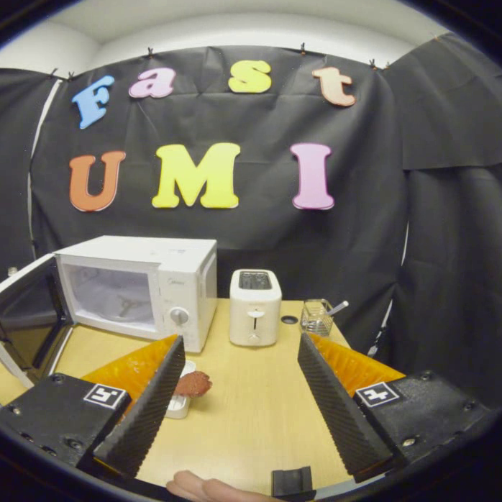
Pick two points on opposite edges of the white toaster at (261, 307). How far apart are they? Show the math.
Actual size ≈ 12.4 cm
Opposite edges: (230, 307), (280, 308)
Size in the image = sqrt((280 - 230)^2 + (308 - 307)^2) = 50 px
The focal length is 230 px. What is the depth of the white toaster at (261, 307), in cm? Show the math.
Depth = focal length * actual size / size in the image = 230 * 12.4 / 50 = 57.0 cm
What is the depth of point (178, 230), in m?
0.93
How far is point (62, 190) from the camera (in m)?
0.89
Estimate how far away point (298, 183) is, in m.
0.85
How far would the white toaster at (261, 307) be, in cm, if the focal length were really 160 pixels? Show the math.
Depth = focal length * actual size / size in the image = 160 * 12.4 / 50 = 39.7 cm
